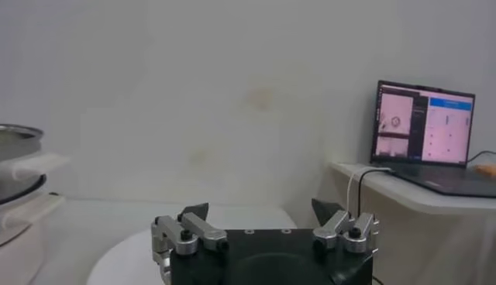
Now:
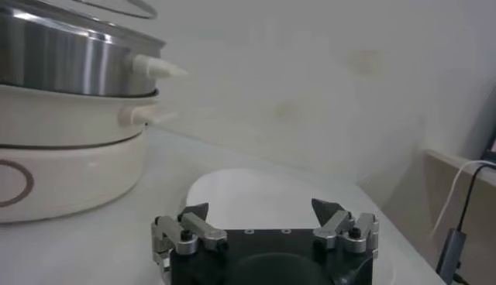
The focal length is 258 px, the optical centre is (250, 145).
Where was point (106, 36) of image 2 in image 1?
out of view
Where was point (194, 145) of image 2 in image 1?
[113, 209]
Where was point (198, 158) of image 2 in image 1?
[115, 223]
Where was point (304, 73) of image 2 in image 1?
[209, 119]
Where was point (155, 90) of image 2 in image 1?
[40, 180]
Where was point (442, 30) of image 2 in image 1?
[315, 64]
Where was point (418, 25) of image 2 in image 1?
[295, 63]
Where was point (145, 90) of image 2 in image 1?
[22, 188]
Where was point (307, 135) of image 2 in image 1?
[225, 172]
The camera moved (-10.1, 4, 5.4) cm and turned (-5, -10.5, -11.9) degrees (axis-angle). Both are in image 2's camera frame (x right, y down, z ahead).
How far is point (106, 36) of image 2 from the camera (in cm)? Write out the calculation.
Same point in image 1: out of view, so can't triangulate
Estimated depth ≈ 25.6 cm
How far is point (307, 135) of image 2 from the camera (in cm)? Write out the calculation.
Same point in image 1: (225, 172)
Lens distortion: small
Without the rotation = (225, 172) rotated by (5, 10.5, 11.9) degrees = (269, 149)
Shift in x = 269 - 307 = -38 px
Pixels from centre = 269 - 250 = 19 px
Depth = (focal length * move right - pixels from centre * move ahead) / shift = (258 * (-10.1) - 19 * 5.4) / (-38) = (-2605.8 - 102.6) / (-38) = -2708.4 / (-38) = 71.3 cm
